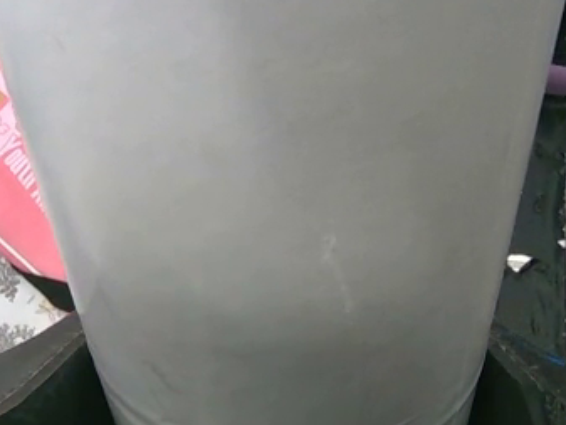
For the point at (0, 230) versus the point at (46, 128), the deeper object is the point at (0, 230).
The estimated depth of the point at (237, 183) from the camera is 6.4 centimetres.
Measured from the camera, the farther of the point at (556, 400) and the point at (514, 34) is the point at (556, 400).
The point at (108, 153) sits 6.6 centimetres from the camera.
The distance from the camera to the point at (177, 333) is 7.8 centimetres.
